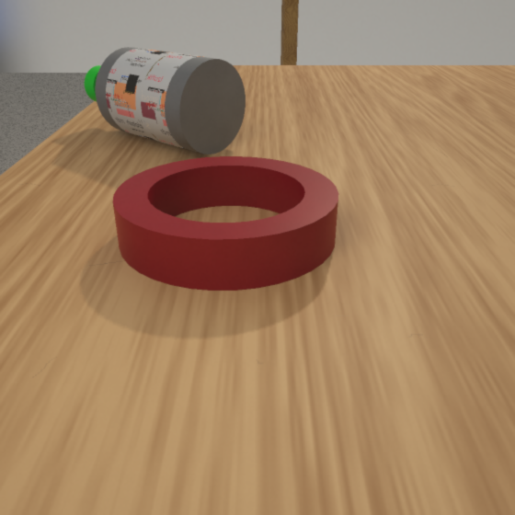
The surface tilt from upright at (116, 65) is 46°.
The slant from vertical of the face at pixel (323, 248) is 0°.
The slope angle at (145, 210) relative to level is 0°.
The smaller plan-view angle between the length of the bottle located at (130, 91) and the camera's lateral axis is 41°.
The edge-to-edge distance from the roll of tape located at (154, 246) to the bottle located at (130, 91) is 6.4 cm.
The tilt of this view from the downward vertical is 62°.
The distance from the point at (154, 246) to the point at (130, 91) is 20.1 cm.
